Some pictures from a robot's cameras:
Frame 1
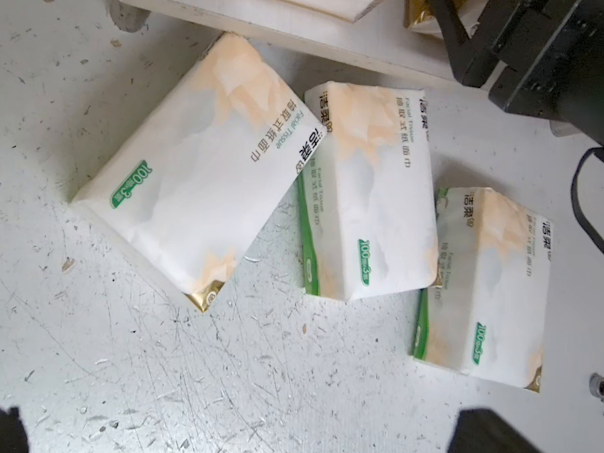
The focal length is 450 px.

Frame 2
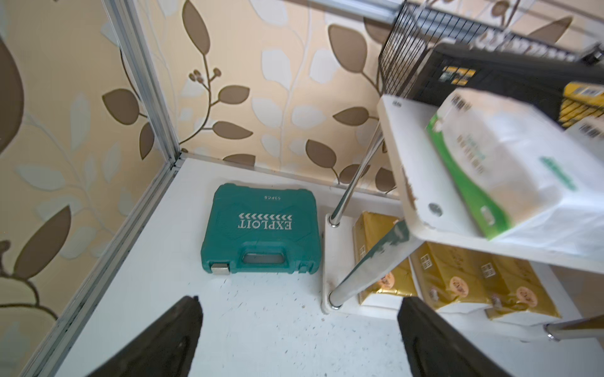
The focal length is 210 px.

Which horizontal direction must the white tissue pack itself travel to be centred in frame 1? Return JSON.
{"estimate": "right"}

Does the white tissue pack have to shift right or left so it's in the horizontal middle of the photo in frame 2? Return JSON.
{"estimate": "left"}

